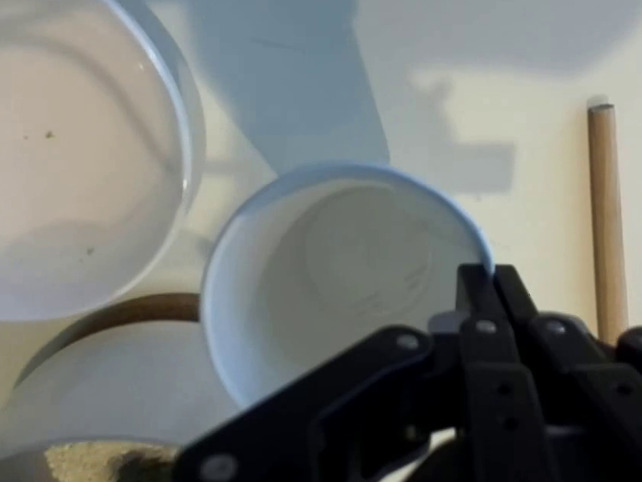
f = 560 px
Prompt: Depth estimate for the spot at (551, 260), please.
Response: ~33.8 centimeters

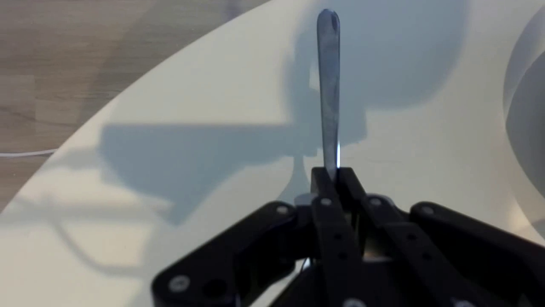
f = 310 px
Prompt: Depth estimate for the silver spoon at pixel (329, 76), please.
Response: ~17.8 centimeters

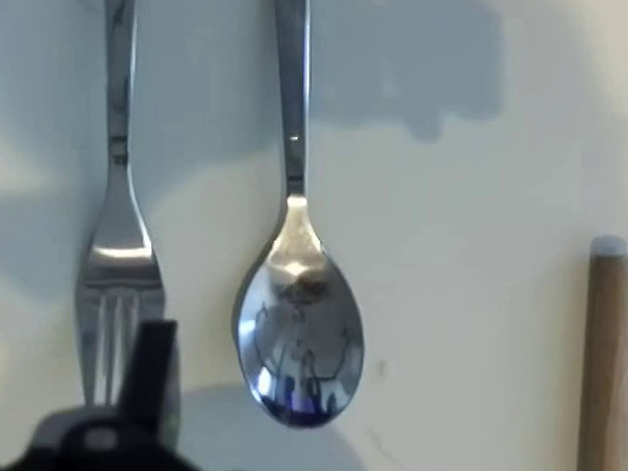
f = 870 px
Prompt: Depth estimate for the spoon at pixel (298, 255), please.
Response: ~27.3 centimeters

